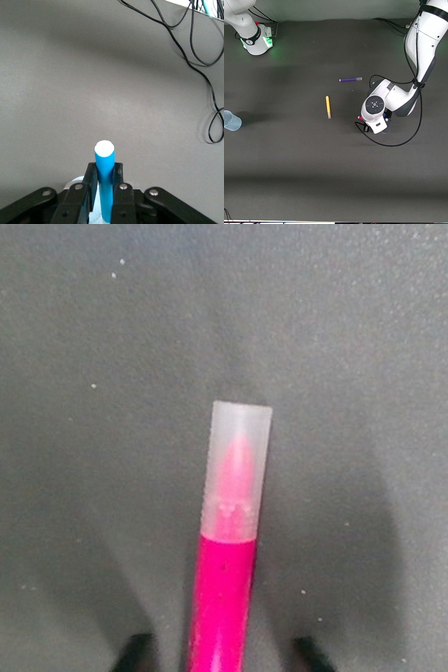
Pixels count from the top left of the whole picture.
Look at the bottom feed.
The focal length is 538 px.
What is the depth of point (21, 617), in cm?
16.3
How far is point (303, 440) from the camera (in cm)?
14.2
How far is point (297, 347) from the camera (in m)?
0.139
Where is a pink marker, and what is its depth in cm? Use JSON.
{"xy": [217, 657], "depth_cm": 14.6}
